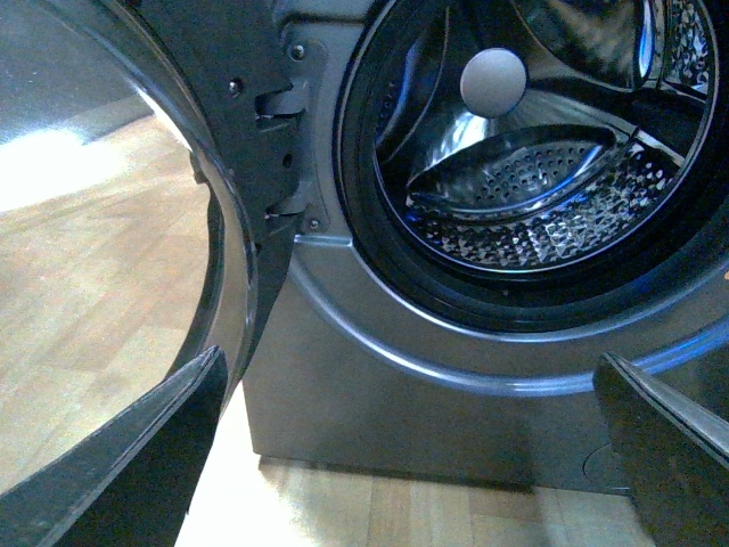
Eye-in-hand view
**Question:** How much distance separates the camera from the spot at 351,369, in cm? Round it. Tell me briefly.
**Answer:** The depth of the spot at 351,369 is 53 centimeters.

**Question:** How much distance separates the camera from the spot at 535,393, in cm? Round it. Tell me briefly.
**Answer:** The depth of the spot at 535,393 is 52 centimeters.

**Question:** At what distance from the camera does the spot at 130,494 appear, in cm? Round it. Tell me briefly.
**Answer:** In camera coordinates, the spot at 130,494 has a depth of 7 centimeters.

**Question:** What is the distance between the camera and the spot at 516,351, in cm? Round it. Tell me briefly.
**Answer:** The distance between the lens and the spot at 516,351 is 50 centimeters.

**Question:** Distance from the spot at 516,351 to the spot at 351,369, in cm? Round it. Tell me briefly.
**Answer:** Straight-line distance, the spot at 351,369 to the spot at 516,351: 19 centimeters.

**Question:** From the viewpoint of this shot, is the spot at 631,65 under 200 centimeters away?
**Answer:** Yes.

